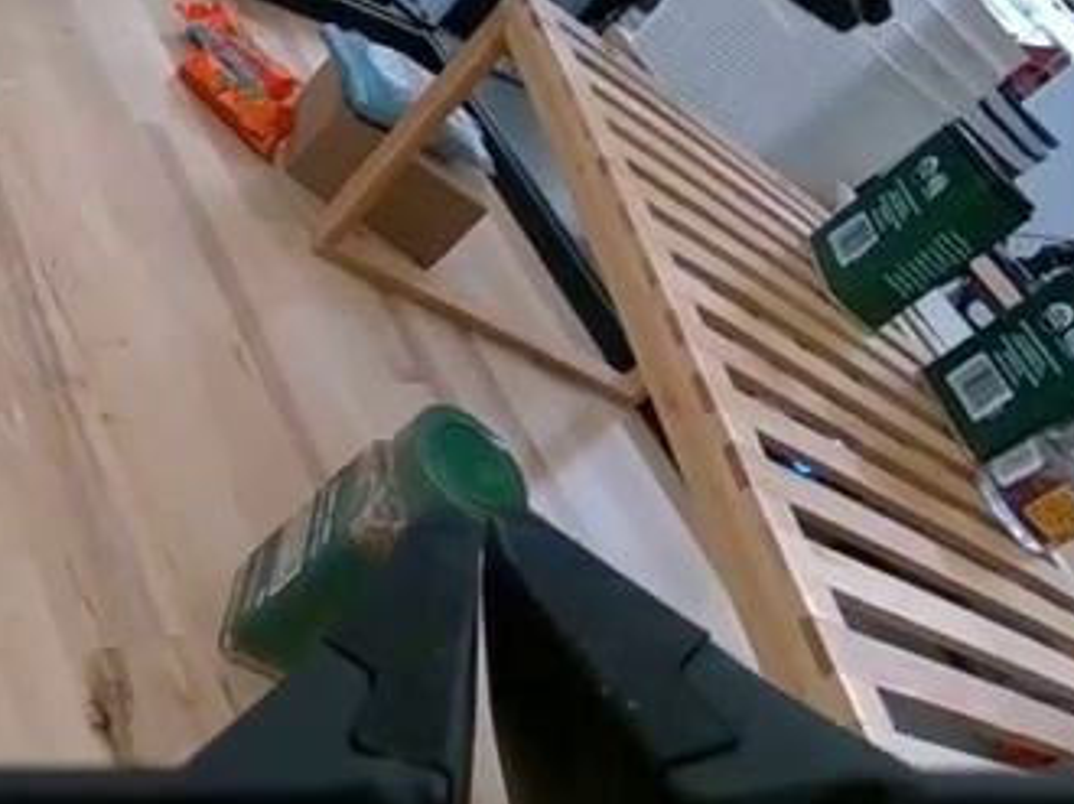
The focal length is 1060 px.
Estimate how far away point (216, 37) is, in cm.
59.9
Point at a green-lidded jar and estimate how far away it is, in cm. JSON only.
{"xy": [440, 470], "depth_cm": 30.9}
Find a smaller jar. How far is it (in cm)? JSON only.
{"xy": [1062, 483], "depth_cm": 40.3}
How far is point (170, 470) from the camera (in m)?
0.390
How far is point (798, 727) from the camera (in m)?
0.061
